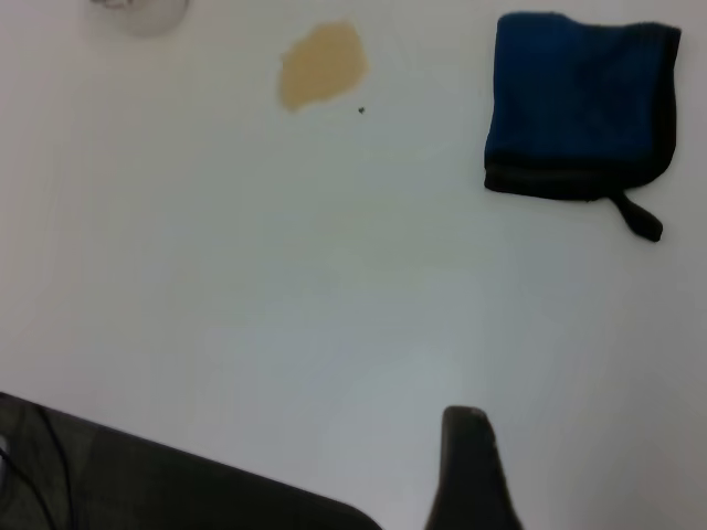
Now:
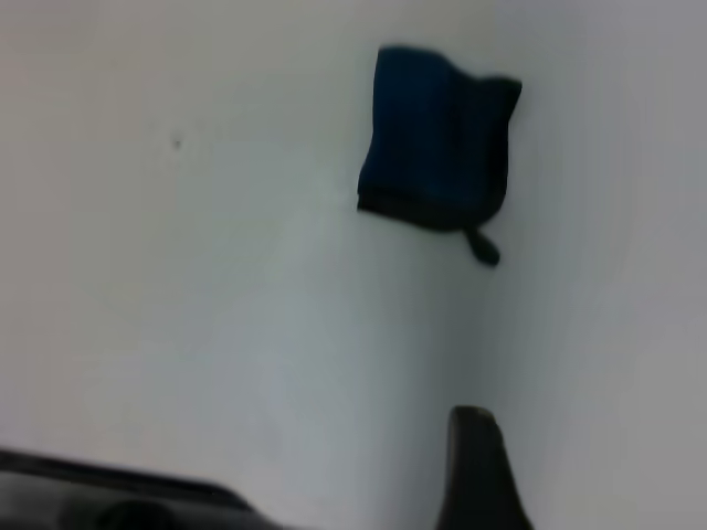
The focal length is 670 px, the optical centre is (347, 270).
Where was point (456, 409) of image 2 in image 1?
on the gripper
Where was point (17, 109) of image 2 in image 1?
[206, 85]
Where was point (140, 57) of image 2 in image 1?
[328, 40]
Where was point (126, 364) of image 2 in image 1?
[271, 337]
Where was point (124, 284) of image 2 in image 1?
[281, 252]
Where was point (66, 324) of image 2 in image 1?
[218, 289]
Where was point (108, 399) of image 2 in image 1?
[248, 373]
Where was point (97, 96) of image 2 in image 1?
[282, 74]
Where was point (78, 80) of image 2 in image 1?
[267, 59]
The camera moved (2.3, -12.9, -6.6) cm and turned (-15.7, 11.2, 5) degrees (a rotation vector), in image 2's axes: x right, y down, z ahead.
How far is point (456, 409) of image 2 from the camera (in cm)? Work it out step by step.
Same point in image 1: it moves with the camera, so can't triangulate
Depth ≈ 46.1 cm
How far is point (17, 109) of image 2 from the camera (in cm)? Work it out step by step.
Same point in image 1: (206, 85)
Lens distortion: small
Without the rotation = (206, 85) rotated by (15.7, -11.2, -5) degrees = (3, -135)
Disparity in y = -135 - 109 = -244 px
Pixels from centre = -135 - 270 = -405 px
Depth = (focal length * move down - pixels from centre * move ahead) / disparity = (670 * (-12.9) - (-405) * (-6.6)) / (-244) = (-8643 - 2673) / (-244) = -11316 / (-244) = 46.4 cm
